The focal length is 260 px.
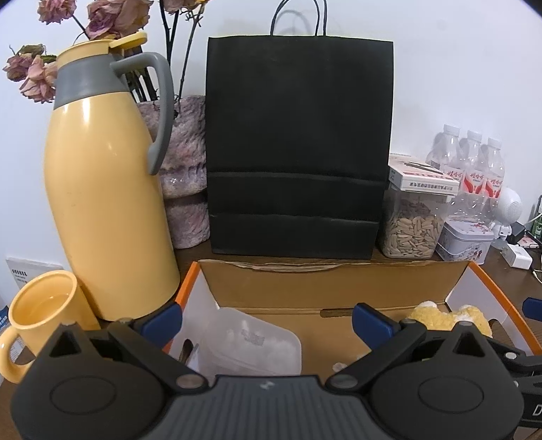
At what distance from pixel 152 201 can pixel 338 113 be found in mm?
252

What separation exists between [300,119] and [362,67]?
0.370 feet

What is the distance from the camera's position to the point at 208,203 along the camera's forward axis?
1.252ft

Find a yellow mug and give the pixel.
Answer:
(42, 320)

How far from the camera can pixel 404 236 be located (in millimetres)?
370

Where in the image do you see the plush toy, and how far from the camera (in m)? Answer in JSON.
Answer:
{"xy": [443, 314], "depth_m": 0.202}

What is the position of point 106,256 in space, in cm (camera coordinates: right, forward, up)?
(-16.9, 22.9, -3.4)

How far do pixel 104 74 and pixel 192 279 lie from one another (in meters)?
0.226

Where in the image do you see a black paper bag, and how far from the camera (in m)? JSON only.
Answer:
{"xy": [296, 147], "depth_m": 0.343}

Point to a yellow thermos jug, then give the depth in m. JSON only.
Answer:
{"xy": [105, 185], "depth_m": 0.211}

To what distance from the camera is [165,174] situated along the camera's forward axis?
0.349 m

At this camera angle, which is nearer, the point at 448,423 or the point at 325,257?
the point at 448,423

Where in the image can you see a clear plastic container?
[253,344]

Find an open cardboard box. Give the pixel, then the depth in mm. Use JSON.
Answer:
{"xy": [323, 281], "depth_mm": 267}

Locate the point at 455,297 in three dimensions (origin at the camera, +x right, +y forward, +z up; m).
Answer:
(0.238, 0.265, -0.093)

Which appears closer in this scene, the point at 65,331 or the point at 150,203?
the point at 65,331

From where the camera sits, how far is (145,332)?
0.096m

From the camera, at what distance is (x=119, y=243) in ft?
0.772

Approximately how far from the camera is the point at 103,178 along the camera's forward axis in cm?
20.8

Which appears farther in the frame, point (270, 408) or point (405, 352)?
point (405, 352)

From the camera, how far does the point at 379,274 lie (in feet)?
0.858

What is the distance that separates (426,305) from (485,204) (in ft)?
1.211

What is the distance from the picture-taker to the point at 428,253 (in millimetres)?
382
